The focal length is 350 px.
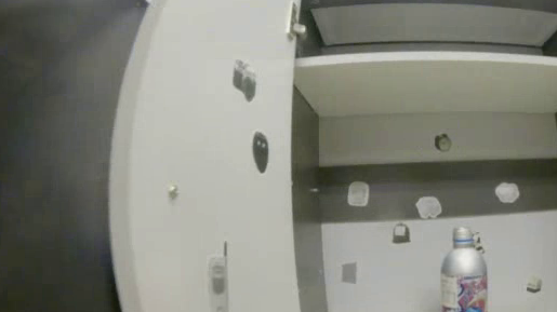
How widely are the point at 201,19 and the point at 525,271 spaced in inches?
26.73

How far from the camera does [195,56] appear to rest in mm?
203

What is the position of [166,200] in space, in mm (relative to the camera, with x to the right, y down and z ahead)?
(-59, 23, 172)

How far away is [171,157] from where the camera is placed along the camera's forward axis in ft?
0.592

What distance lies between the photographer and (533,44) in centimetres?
52.4

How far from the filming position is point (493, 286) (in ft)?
1.667

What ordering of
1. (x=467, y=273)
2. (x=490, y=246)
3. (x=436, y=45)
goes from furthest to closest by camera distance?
1. (x=436, y=45)
2. (x=490, y=246)
3. (x=467, y=273)

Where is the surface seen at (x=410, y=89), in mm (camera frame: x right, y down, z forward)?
(196, -122, 497)

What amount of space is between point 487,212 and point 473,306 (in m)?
0.277

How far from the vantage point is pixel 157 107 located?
0.170 metres

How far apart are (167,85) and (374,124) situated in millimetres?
520

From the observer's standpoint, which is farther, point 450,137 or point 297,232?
point 450,137

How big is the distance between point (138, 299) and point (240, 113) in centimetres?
17.2

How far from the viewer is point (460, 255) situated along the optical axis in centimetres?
35.6

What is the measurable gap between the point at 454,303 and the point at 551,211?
1.169 feet

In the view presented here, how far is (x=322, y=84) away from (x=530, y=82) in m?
0.315

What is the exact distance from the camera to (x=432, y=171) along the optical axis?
0.587 m

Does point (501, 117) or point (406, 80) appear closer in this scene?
point (406, 80)

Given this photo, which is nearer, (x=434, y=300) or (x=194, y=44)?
(x=194, y=44)

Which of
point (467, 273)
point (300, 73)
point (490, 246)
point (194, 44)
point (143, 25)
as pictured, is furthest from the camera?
point (490, 246)

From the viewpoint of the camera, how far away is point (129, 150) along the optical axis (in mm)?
151

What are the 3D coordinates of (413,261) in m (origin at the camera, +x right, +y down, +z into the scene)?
(0.239, 0.221, 0.567)

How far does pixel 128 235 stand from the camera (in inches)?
5.68
